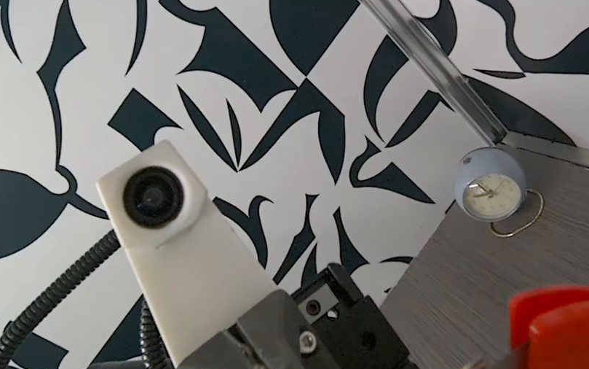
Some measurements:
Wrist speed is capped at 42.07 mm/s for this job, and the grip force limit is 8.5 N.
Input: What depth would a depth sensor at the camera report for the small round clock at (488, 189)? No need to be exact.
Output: 0.62m
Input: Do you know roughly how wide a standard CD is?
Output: A standard CD is 12 centimetres across.
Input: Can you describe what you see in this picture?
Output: A white mount with a round black lens-like part and a ribbed black cable stands in front of a black-and-white patterned surface, with a small pale blue clock on a grey surface and a red object at the lower right.
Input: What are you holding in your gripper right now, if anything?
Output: Nothing that I can see
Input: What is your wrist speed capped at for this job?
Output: 42.07 mm/s
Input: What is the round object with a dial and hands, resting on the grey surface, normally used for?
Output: Telling the time
